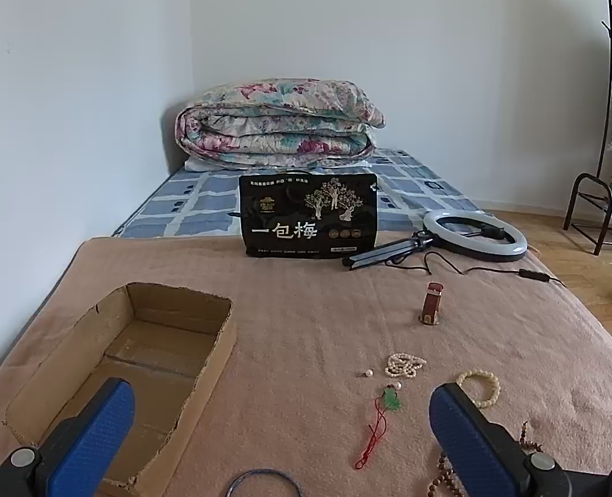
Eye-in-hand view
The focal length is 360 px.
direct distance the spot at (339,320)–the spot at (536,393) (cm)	29
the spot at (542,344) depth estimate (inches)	17
